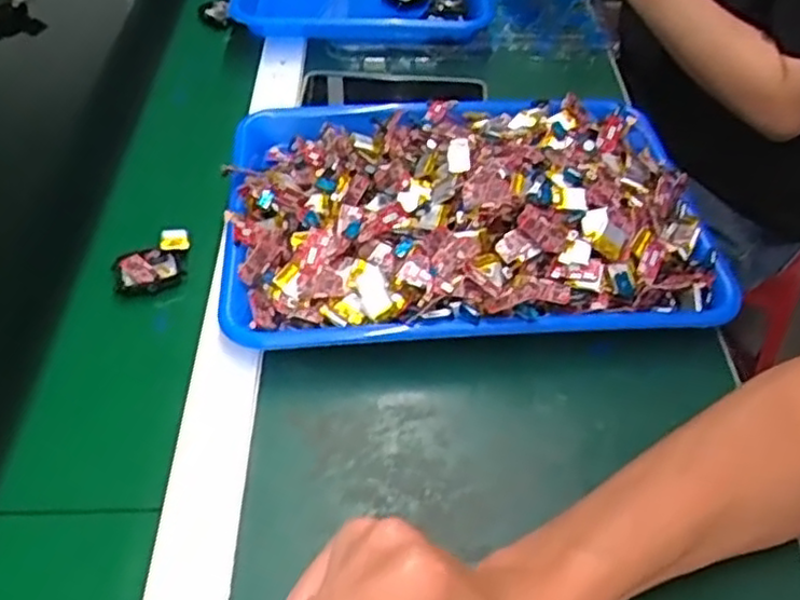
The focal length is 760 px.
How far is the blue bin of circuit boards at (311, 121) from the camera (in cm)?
53.8
